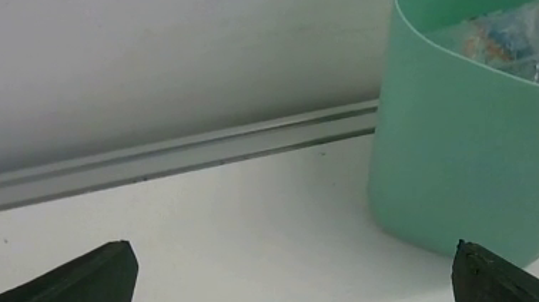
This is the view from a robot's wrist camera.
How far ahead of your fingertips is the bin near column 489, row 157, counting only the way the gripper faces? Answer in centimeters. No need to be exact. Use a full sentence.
The axial distance from the jaws to the bin near column 489, row 157 is 18 cm.

